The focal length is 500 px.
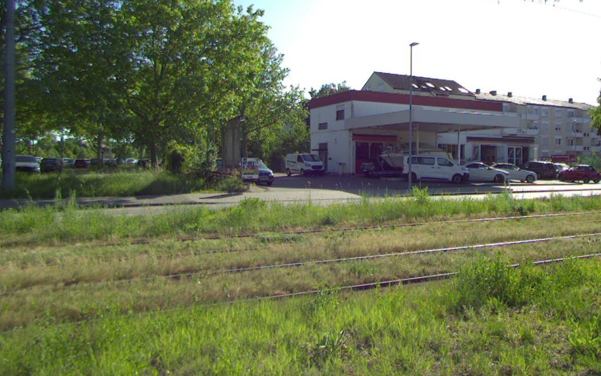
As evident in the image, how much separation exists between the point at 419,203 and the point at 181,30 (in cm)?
1937

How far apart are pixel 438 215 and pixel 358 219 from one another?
217 cm

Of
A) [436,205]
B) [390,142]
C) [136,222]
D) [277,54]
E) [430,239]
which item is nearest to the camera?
[430,239]

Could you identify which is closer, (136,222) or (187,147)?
(136,222)

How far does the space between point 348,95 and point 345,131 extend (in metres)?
3.16

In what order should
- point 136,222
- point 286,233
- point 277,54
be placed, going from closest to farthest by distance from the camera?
point 286,233, point 136,222, point 277,54

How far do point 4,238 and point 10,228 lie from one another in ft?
1.45

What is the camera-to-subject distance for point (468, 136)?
49.1 m

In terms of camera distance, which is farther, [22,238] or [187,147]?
[187,147]

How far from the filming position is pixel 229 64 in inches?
1331

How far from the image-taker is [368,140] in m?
44.2

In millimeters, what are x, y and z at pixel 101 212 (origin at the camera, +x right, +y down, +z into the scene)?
(-4377, 485, 11482)

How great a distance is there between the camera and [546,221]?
33.6ft

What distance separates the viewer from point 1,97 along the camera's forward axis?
27.7 meters

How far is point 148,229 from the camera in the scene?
9852mm

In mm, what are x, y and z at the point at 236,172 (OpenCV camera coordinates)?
(-3455, -849, 27554)

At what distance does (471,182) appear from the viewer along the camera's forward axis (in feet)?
102

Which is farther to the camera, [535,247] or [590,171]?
[590,171]

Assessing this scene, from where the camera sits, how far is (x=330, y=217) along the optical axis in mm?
11439

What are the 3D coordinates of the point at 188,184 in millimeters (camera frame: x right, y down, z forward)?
(-5460, -220, 25108)

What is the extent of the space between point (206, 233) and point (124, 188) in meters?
15.7

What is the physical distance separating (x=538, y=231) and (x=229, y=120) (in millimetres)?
23595

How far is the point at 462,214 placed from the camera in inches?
471
